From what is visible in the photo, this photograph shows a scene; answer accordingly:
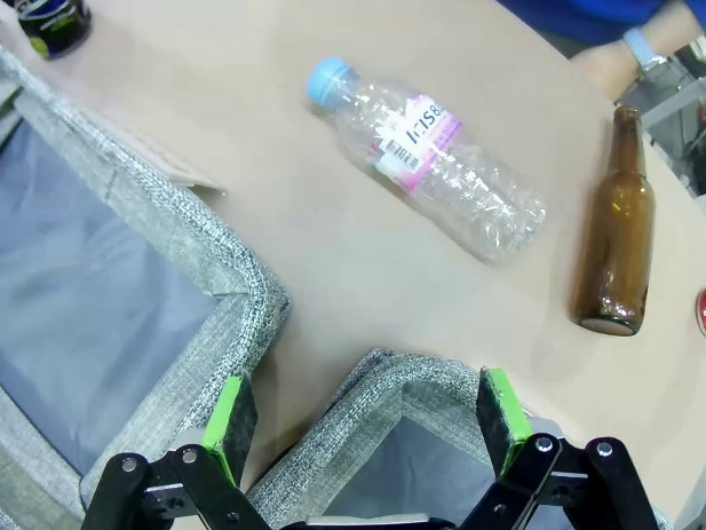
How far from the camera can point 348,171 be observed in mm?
274

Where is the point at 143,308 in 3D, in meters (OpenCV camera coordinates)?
(-0.131, 0.027, 0.236)

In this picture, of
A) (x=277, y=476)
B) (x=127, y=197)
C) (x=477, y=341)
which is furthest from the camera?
(x=477, y=341)

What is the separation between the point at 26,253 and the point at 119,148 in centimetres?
15.9

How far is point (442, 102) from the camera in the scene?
0.961 ft

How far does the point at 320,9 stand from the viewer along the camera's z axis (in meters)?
0.292

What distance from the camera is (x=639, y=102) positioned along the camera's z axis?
124.5 centimetres

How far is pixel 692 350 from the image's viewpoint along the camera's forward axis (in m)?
0.298

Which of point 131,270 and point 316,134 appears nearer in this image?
point 131,270

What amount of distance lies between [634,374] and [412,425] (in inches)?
8.05

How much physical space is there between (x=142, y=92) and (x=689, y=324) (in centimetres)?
51.6

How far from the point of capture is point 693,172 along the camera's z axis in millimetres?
1360

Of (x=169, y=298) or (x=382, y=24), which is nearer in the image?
(x=169, y=298)

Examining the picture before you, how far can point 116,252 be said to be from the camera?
0.239 metres

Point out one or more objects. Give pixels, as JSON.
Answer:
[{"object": "brown glass bottle", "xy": [616, 243]}, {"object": "clear plastic bottle", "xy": [429, 163]}]

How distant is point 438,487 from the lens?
0.241 m

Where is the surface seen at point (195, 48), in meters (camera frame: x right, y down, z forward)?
(-0.121, -0.167, 0.274)

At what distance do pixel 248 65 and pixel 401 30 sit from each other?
0.126 m
